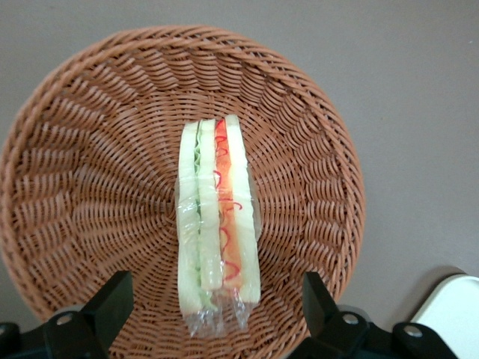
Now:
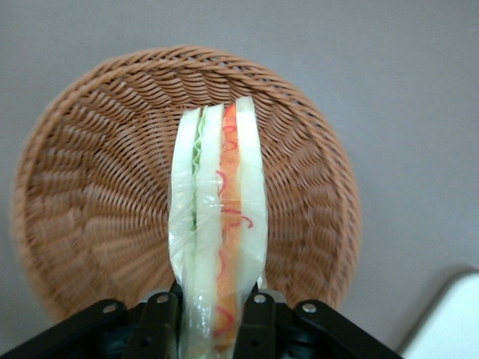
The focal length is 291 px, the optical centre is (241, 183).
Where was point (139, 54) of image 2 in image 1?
[152, 30]
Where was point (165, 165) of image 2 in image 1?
[167, 150]
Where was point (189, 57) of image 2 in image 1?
[205, 39]
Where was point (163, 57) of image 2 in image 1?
[177, 36]
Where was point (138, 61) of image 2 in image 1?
[151, 37]
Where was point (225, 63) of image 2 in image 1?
[242, 48]
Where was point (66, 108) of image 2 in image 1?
[68, 79]
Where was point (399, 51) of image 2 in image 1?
[402, 55]
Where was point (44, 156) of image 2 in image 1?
[37, 130]
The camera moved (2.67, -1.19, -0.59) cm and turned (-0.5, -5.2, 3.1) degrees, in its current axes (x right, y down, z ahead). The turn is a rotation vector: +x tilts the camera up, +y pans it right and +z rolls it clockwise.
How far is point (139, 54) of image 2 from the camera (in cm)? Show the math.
Match in image 1: (152, 30)
Lens distortion: small
Corrected for the turn = (152, 30) rotated by (0.5, 5.2, -3.1) degrees = (172, 35)
Parallax in x = 172 - 139 = 33 px
Pixels from centre = 172 - 241 = -69 px
Depth = (focal length × move right - pixels from centre × move ahead) / parallax = (291 × 2.67 - (-69) × (-0.59)) / 33 = (776.97 - 40.71) / 33 = 736.26 / 33 = 22.3 cm
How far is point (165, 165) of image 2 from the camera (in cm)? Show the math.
Match in image 1: (167, 150)
Lens distortion: small
Corrected for the turn = (167, 150) rotated by (0.5, 5.2, -3.1) degrees = (193, 151)
Parallax in x = 193 - 165 = 28 px
Pixels from centre = 193 - 241 = -48 px
Depth = (focal length × move right - pixels from centre × move ahead) / parallax = (291 × 2.67 - (-48) × (-0.59)) / 28 = (776.97 - 28.32) / 28 = 748.65 / 28 = 26.7 cm
